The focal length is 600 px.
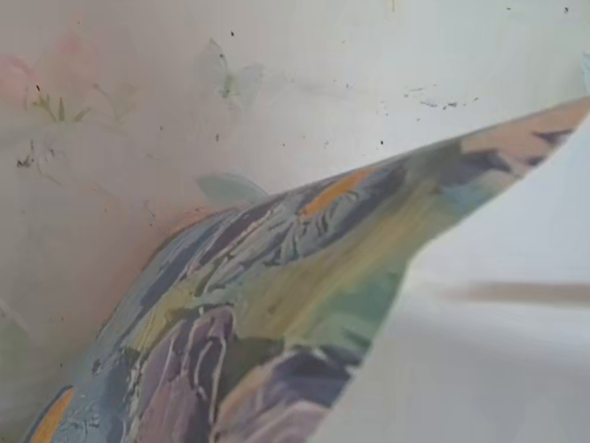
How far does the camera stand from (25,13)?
292 mm

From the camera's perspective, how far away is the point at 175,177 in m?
0.334

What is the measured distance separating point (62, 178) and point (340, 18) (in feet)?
0.678

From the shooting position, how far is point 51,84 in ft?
0.977

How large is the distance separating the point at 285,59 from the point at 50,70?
146 mm

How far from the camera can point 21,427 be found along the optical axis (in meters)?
0.284

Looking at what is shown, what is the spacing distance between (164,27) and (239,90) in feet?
0.186

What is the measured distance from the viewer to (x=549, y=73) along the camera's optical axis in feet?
1.637

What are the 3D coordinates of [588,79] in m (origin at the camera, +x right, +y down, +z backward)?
(0.220, -0.105, -0.522)

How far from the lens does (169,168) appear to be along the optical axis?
13.09 inches

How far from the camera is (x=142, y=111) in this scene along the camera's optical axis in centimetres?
32.5

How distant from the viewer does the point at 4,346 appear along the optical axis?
28.1cm

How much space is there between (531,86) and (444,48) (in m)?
0.084

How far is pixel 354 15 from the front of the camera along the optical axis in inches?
15.94

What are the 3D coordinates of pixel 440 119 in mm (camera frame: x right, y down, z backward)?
(94, -66, -440)

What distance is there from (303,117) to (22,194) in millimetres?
178

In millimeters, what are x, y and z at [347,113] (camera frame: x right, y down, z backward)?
(30, -66, -399)
